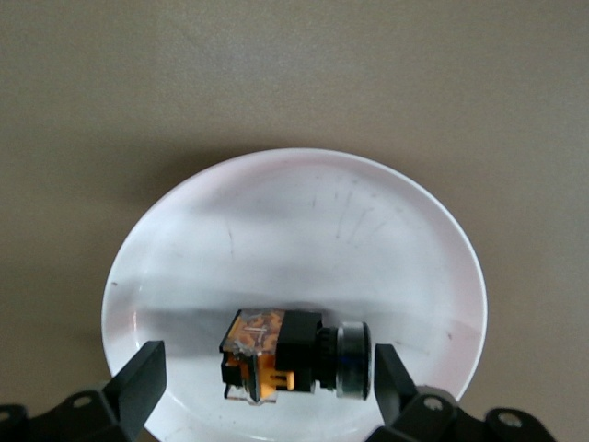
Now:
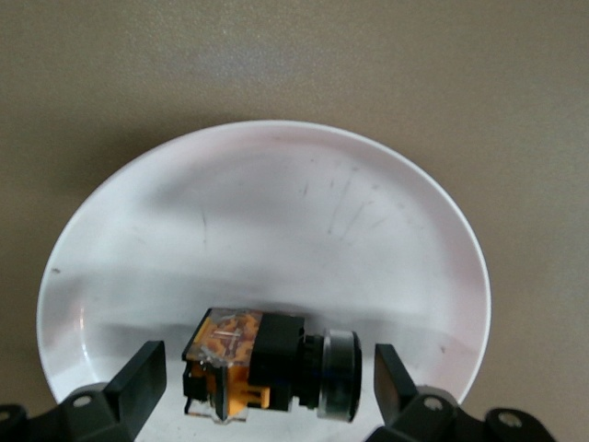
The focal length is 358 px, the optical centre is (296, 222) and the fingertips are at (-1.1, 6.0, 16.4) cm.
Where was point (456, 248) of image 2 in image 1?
[451, 245]
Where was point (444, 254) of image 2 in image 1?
[441, 251]
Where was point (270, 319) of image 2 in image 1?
[291, 316]
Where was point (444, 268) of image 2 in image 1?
[443, 263]
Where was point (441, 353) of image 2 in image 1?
[448, 339]
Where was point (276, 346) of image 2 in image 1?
[297, 337]
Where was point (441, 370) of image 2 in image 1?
[449, 355]
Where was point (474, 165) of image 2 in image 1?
[462, 169]
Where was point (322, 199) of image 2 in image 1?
[329, 209]
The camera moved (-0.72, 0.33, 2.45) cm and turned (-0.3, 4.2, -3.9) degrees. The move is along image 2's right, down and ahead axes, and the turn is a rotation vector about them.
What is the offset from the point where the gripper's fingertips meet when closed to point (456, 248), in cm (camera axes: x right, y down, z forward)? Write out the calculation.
Match in image 1: (451, 245)
Lens distortion: small
Without the rotation = (451, 245) rotated by (0.3, -4.2, 3.9) degrees = (419, 252)
Shift in x = 419 - 456 = -37 px
Pixels from centre = 419 - 296 = 123 px
Depth = (focal length * move right - pixels from centre * move ahead) / shift = (358 * (-0.72) - 123 * 2.45) / (-37) = (-257.76 - 301.35) / (-37) = -559.11 / (-37) = 15.1 cm
Right of the camera = (x - centre x) * depth / focal length = (456 - 296) * 15.1 / 358 = 6.7 cm
Down from the camera = (y - centre y) * depth / focal length = (248 - 222) * 15.1 / 358 = 1.1 cm
From the fingertips = (right, down, depth) - fingertips = (6.7, 1.1, 15.1) - (-1.1, 6.0, 16.4) = (7.8, -4.9, -1.3) cm
Is that point where the fingertips would close? no
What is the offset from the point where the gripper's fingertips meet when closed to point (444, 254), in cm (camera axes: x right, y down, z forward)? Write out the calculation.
Match in image 1: (441, 251)
Lens distortion: small
Without the rotation = (441, 251) rotated by (0.3, -4.2, 3.9) degrees = (409, 257)
Shift in x = 409 - 444 = -35 px
Pixels from centre = 409 - 296 = 113 px
Depth = (focal length * move right - pixels from centre * move ahead) / shift = (358 * (-0.72) - 113 * 2.45) / (-35) = (-257.76 - 276.85) / (-35) = -534.61 / (-35) = 15.3 cm
Right of the camera = (x - centre x) * depth / focal length = (444 - 296) * 15.3 / 358 = 6.3 cm
Down from the camera = (y - centre y) * depth / focal length = (254 - 222) * 15.3 / 358 = 1.4 cm
From the fingertips = (right, down, depth) - fingertips = (6.3, 1.4, 15.3) - (-1.1, 6.0, 16.4) = (7.4, -4.6, -1.1) cm
Is that point where the fingertips would close? no
